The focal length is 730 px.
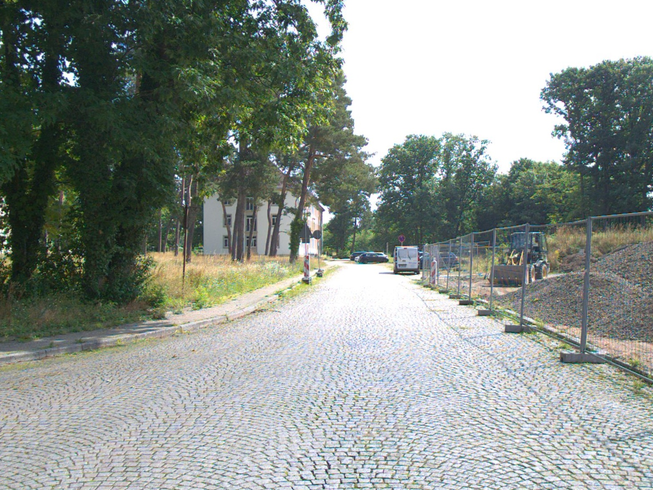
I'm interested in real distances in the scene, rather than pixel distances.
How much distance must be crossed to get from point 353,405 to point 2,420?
10.5ft

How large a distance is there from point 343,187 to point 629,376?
56.6m

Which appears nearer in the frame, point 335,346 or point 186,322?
point 335,346

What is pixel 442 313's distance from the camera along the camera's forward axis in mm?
17492

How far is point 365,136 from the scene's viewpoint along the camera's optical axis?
68.6 meters

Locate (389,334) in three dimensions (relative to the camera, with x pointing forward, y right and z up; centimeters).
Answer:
(1313, 114, -154)

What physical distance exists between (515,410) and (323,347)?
198 inches

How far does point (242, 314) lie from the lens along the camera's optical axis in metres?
18.9

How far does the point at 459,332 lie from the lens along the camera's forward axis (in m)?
13.5

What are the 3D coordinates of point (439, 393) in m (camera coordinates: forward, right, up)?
(7.76, 1.21, -1.52)

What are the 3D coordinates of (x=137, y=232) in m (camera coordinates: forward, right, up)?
(17.80, -4.57, 0.28)

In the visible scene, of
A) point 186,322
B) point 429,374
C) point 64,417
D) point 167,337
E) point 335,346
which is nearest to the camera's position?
point 64,417

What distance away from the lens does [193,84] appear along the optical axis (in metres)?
13.5

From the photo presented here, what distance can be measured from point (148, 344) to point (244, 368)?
389 cm

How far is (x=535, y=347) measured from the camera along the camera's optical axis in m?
11.4

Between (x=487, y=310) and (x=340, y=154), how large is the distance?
52661 millimetres

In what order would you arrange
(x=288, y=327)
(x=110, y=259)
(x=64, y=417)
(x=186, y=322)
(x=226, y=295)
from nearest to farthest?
(x=64, y=417) < (x=288, y=327) < (x=186, y=322) < (x=110, y=259) < (x=226, y=295)

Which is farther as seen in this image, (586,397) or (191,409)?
(586,397)

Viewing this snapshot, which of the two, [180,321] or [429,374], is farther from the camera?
[180,321]

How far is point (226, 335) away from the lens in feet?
45.1

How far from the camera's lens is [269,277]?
35439 mm

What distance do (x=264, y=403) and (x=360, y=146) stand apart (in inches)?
2441

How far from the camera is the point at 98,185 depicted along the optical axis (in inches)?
643
